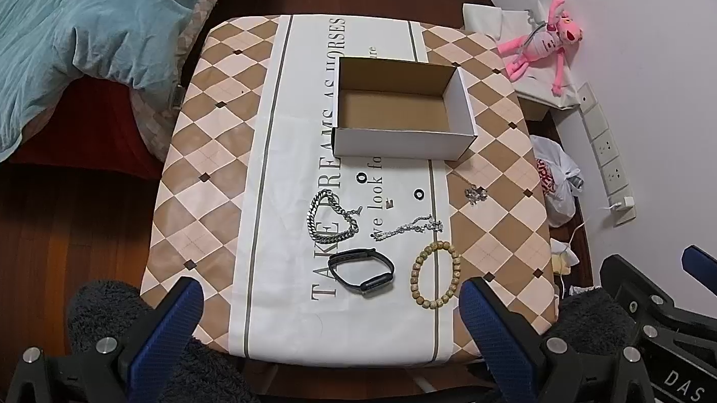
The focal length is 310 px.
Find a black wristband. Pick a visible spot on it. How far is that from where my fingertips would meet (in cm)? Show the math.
Where the fingertips would meet: pixel (328, 269), depth: about 13.1 cm
Black wristband: pixel (356, 254), depth: about 36.0 cm
Forward = object depth - fingertip depth = 36.0 - 13.1 = 22.9 cm
Right of the fingertips: about 3.2 cm
Down from the fingertips: about 4.3 cm
Total distance = sqrt(forward^2 + right^2 + down^2) = sqrt(22.9^2 + 3.2^2 + 4.3^2) = 23.5 cm
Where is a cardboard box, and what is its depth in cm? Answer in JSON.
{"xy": [410, 109], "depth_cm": 44.6}
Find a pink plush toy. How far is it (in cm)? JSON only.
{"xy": [559, 34], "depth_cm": 68.5}
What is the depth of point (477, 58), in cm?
50.1
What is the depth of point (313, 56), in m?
0.49
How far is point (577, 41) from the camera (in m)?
0.66
